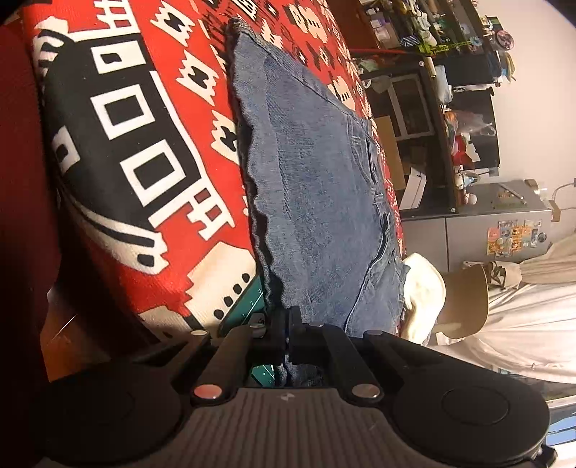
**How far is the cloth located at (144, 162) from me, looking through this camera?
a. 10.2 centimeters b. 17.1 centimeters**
a

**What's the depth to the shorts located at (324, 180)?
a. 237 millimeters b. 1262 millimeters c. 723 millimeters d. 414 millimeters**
a

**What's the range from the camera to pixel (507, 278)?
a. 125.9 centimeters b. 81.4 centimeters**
a

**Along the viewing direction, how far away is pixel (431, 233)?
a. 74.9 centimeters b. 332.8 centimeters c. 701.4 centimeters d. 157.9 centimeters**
d

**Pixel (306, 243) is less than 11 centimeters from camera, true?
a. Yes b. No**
b

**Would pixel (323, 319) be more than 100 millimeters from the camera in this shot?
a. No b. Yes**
b

